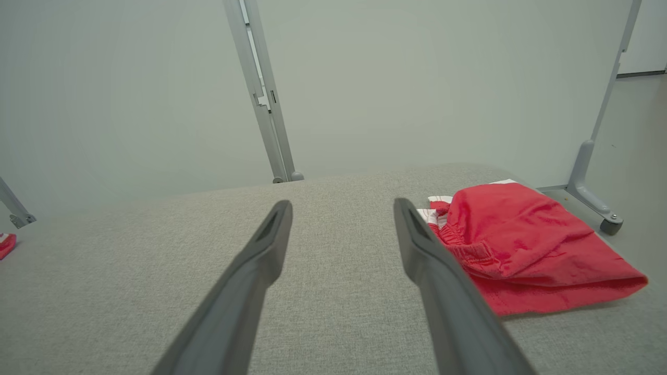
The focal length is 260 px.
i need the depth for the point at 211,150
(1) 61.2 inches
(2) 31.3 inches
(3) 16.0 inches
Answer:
(2) 31.3 inches
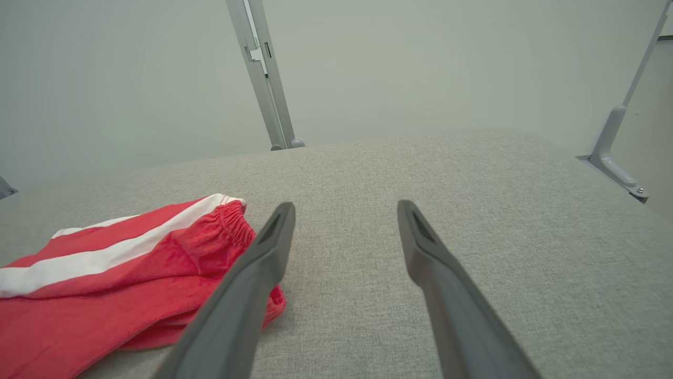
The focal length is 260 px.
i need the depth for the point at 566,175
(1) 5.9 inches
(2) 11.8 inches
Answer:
(2) 11.8 inches
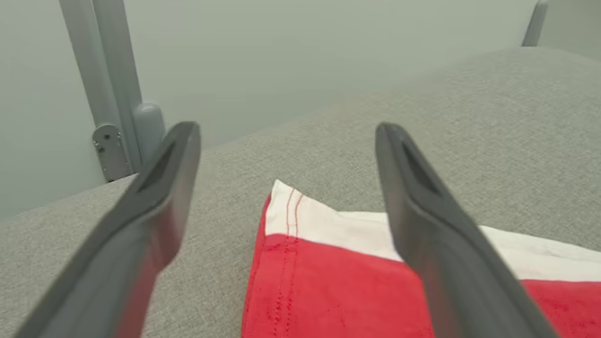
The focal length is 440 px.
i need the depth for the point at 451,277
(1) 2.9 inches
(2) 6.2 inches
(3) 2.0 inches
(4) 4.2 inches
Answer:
(1) 2.9 inches
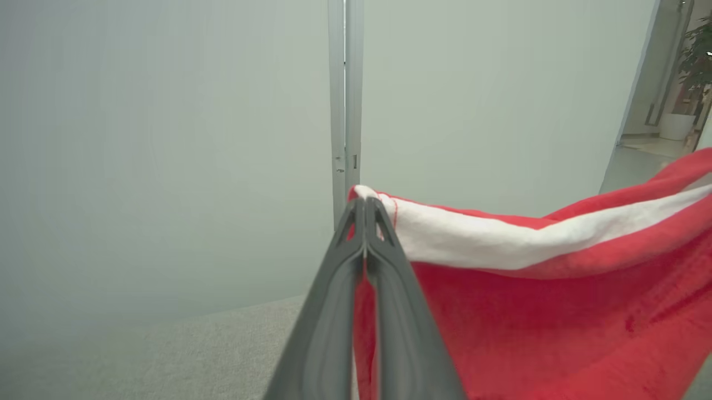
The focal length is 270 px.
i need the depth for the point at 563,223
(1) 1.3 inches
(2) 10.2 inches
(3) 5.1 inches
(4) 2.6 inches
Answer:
(3) 5.1 inches
